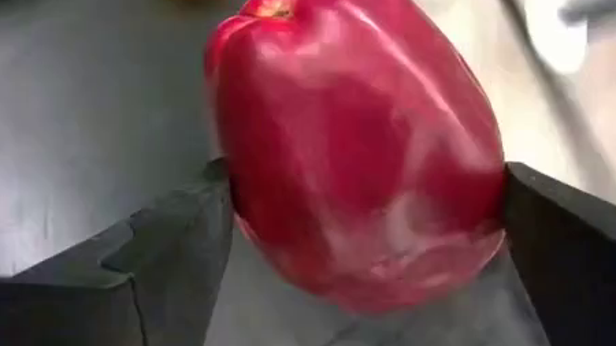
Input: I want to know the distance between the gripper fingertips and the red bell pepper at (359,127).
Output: 2.3 centimetres.
